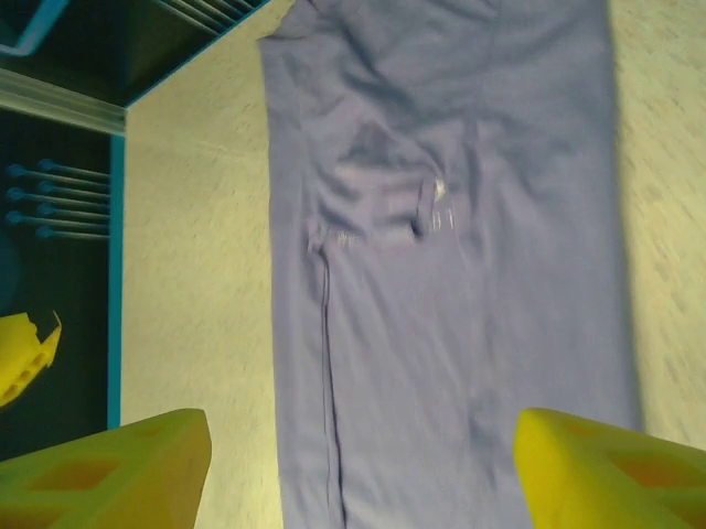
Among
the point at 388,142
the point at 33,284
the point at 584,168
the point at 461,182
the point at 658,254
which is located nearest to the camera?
the point at 658,254

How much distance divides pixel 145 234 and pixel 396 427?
1.627ft

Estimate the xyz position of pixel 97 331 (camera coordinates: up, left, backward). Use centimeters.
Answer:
(-10.6, 43.8, -73.0)

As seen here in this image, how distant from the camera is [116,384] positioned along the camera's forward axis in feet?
2.287

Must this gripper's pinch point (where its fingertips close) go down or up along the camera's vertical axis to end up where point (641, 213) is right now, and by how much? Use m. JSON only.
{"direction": "up", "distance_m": 0.066}

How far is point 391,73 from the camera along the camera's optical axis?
0.360 meters

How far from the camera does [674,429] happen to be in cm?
22.6

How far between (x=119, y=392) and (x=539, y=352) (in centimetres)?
66.5

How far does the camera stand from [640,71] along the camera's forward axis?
24.4 centimetres

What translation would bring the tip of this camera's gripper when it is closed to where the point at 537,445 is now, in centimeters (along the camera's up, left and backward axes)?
(0.1, -3.4, 1.1)

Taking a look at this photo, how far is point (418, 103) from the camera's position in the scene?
1.117 ft

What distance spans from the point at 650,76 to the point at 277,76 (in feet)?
1.127

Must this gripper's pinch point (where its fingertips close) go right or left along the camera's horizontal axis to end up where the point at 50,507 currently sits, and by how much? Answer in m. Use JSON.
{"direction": "left", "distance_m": 0.042}

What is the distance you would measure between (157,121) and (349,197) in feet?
1.370

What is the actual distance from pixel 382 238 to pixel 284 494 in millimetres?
269

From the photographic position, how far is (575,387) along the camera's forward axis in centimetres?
25.8

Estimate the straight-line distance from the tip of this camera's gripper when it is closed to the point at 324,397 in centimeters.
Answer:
30.9

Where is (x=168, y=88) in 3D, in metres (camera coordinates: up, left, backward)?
(0.261, 0.270, -0.621)

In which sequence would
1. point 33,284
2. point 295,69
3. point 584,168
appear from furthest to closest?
point 33,284, point 295,69, point 584,168

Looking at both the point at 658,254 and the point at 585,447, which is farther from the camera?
the point at 658,254

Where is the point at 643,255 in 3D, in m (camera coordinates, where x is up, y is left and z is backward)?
(0.008, -0.161, -0.239)

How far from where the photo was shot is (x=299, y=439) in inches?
16.09

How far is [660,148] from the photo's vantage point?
0.236m

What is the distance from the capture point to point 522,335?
0.280 m

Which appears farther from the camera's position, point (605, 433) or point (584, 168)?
point (584, 168)

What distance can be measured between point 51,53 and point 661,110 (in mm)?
723
